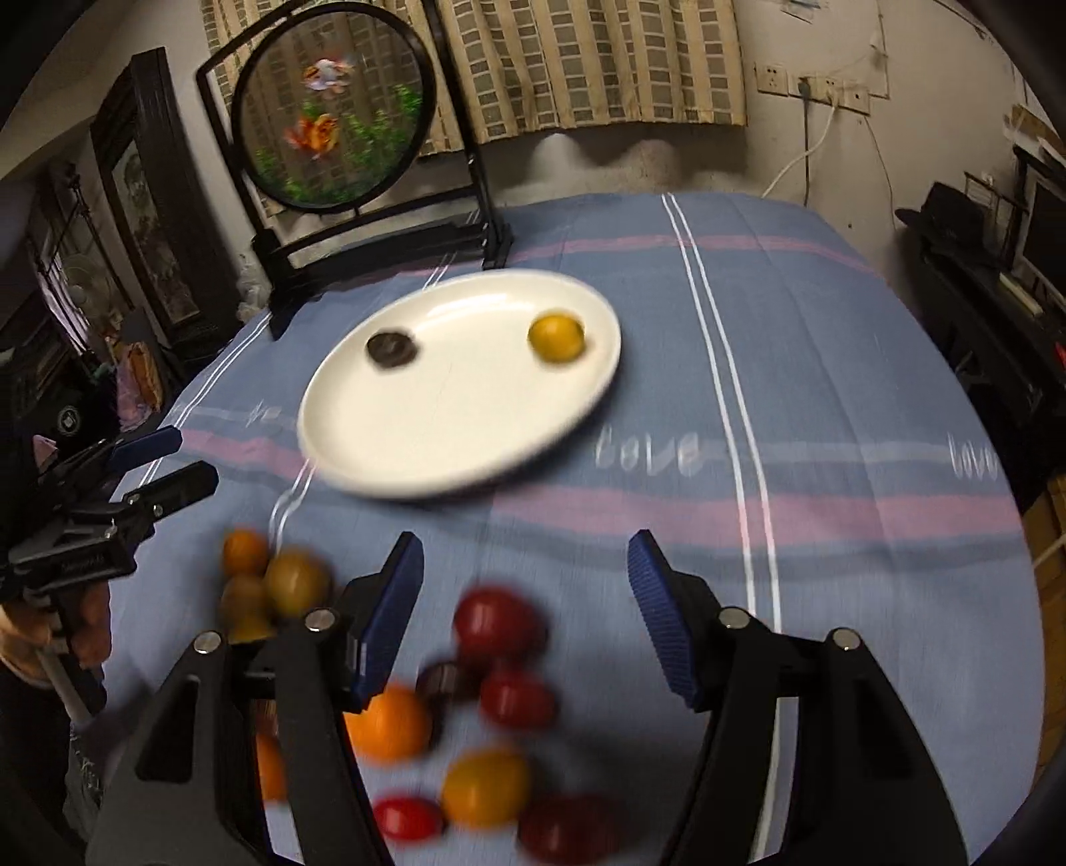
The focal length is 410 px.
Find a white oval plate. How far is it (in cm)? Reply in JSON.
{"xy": [434, 440], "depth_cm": 28.0}
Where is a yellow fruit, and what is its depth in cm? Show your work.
Location: (557, 337)
Endpoints: (528, 338), (585, 338)
Size in the image = 585 - 528 = 57 px
True size ≈ 4.2 cm
Distance = focal length × true size / size in the image = 410 × 4.2 / 57 = 30.2 cm
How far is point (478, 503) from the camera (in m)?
0.240
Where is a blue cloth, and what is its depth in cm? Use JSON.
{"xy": [833, 400], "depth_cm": 21.7}
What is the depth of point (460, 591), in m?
0.205
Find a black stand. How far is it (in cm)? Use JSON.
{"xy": [334, 114], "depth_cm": 33.7}
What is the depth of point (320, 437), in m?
0.283
